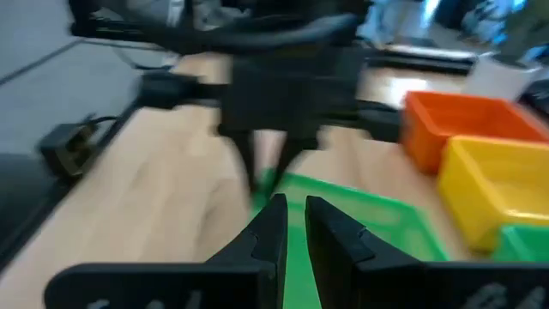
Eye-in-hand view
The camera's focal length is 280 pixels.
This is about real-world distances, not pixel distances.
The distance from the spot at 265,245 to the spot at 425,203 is 33 cm.
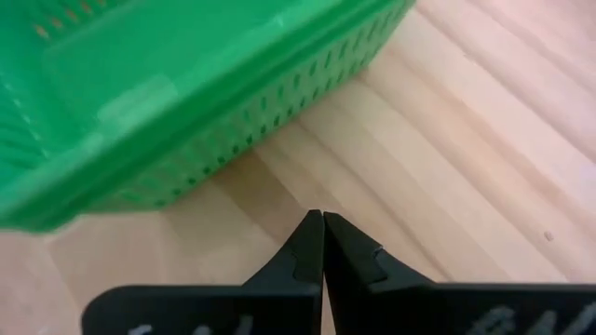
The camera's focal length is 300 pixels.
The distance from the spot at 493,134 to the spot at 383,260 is 12 cm.
